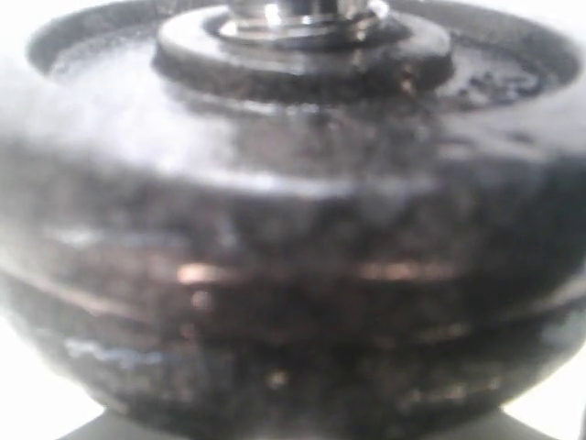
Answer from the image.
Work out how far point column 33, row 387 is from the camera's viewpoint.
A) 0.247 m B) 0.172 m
B

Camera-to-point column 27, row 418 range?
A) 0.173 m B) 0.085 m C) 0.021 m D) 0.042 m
A

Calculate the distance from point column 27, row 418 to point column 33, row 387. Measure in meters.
0.013 m

